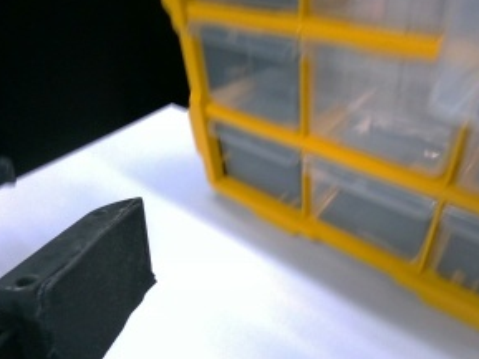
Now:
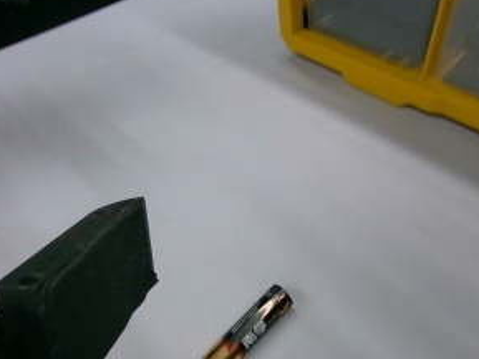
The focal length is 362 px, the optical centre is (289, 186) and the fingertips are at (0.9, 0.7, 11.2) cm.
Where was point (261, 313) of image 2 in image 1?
out of view
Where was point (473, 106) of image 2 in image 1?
[337, 237]
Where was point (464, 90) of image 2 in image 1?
[331, 225]
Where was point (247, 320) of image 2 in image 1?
out of view
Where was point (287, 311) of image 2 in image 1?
out of view
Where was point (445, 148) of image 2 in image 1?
[322, 267]
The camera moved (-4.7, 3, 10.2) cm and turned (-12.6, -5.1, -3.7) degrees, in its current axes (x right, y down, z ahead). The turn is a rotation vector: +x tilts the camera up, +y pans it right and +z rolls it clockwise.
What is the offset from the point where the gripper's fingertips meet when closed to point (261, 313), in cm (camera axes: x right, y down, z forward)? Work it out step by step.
Match in image 1: out of view, so can't triangulate
Estimated depth ≈ 17.4 cm
Right of the camera = (x - centre x) * depth / focal length = (261 - 289) * 17.4 / 362 = -1.3 cm
Down from the camera = (y - centre y) * depth / focal length = (313 - 186) * 17.4 / 362 = 6.1 cm
From the fingertips = (right, down, depth) - fingertips = (-1.3, 6.1, 17.4) - (0.9, 0.7, 11.2) = (-2.2, 5.4, 6.2) cm
Between the fingers? no
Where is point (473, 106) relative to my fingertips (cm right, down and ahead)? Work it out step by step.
Match in image 1: (337, 237)
Lens distortion: small
With the camera's turn undone = (337, 237) rotated by (12.6, 5.1, 3.7) degrees = (369, 161)
Parallax in x = 369 - 473 = -104 px
Pixels from centre = 369 - 289 = 80 px
Depth = (focal length * move right - pixels from centre * move ahead) / parallax = (362 * (-4.7) - 80 * 10.2) / (-104) = (-1701.4 - 816) / (-104) = -2517.4 / (-104) = 24.2 cm
Right of the camera = (x - centre x) * depth / focal length = (473 - 289) * 24.2 / 362 = 12.3 cm
Down from the camera = (y - centre y) * depth / focal length = (106 - 186) * 24.2 / 362 = -5.3 cm
From the fingertips = (right, down, depth) - fingertips = (12.3, -5.3, 24.2) - (0.9, 0.7, 11.2) = (11.4, -6.0, 13.0) cm
Between the fingers? no
